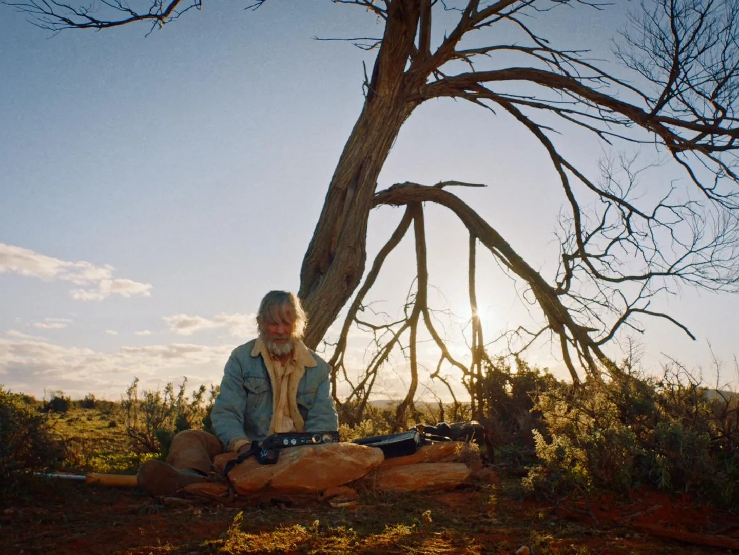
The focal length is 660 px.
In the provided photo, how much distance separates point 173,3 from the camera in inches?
334

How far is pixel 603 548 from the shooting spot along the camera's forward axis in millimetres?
3938

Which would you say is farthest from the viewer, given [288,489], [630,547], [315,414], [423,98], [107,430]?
[107,430]

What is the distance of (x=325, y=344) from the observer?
989 centimetres

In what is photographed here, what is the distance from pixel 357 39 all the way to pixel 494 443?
5838 millimetres

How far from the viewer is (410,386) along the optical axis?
10539 millimetres

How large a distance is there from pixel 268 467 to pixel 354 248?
3.80m

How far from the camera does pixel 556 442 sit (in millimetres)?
5463

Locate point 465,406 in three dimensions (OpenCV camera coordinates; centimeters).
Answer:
(156, 208, 1064)

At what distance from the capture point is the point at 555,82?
30.8ft

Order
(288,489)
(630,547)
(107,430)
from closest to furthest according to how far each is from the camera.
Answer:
1. (630,547)
2. (288,489)
3. (107,430)

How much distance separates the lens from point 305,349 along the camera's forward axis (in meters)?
6.29

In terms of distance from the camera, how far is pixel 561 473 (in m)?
5.22

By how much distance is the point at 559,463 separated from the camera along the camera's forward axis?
17.4ft

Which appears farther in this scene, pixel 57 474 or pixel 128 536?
pixel 57 474

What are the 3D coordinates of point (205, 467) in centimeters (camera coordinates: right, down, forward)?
(-146, 169, 590)

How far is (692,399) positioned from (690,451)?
35.0 inches

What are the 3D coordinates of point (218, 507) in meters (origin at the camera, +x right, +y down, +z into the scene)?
(-1.11, 1.69, 4.88)

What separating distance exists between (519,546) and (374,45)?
24.3 ft

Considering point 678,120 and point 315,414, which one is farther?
point 678,120

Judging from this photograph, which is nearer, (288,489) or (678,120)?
(288,489)

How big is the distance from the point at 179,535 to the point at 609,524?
2845 mm

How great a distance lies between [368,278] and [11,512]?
6504mm
